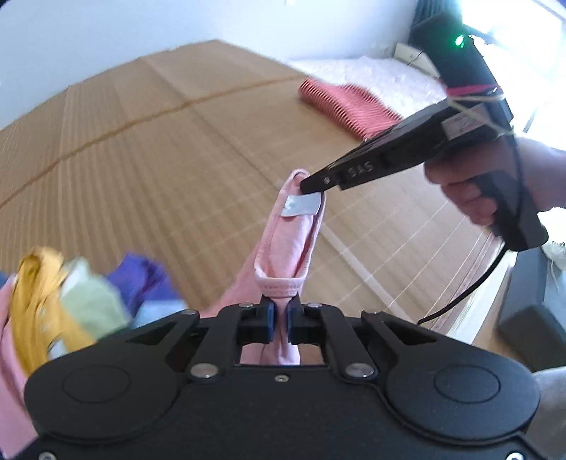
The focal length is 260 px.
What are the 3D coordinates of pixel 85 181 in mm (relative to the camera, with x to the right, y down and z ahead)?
(-451, -127, 468)

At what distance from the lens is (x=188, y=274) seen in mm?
386

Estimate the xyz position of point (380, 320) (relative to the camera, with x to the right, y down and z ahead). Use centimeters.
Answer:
(3.6, 3.0, 9.0)

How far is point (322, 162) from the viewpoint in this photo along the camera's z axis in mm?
554

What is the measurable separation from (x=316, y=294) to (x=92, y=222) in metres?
0.43

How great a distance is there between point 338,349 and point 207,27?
1.67 meters

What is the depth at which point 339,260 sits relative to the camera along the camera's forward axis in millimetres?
439

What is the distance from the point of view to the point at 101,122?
1.993ft

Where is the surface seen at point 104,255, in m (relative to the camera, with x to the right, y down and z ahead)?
(-0.303, 0.031, 0.374)

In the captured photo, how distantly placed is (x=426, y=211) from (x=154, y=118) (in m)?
0.74

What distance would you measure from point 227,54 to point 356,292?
1.19 m

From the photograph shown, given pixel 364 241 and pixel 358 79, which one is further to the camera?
pixel 358 79

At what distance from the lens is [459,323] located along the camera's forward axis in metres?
0.41

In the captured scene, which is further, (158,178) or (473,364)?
(158,178)

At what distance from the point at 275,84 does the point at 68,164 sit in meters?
0.69

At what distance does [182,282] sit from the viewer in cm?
37.7

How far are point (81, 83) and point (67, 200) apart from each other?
0.97 m

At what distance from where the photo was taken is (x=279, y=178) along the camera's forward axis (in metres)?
0.51

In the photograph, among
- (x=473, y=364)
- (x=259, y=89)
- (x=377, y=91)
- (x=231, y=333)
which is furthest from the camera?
(x=377, y=91)

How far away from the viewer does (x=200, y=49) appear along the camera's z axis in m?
1.08

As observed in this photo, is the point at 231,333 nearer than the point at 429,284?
Yes

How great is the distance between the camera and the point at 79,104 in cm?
70.2

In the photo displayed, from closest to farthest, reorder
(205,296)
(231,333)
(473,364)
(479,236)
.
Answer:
(473,364)
(231,333)
(205,296)
(479,236)
